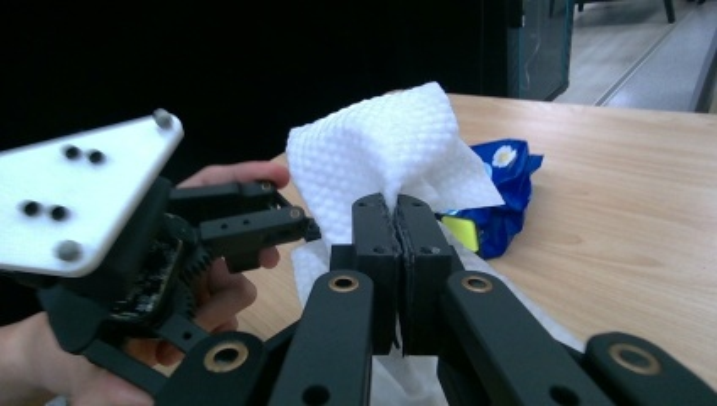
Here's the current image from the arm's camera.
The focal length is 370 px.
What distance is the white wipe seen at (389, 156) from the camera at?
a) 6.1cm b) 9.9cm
b)
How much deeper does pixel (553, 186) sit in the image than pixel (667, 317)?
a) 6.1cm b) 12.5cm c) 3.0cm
b)
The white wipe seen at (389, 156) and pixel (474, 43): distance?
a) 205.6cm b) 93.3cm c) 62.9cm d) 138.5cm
d)
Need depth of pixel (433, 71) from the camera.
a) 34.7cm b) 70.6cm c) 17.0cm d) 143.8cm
d)
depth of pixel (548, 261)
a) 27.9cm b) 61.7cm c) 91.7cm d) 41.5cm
a)
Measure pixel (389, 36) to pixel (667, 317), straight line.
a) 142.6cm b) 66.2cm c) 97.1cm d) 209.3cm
a)
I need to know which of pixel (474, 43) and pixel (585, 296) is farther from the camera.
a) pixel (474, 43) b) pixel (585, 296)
a)
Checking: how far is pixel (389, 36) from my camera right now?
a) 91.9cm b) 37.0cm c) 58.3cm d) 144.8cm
d)
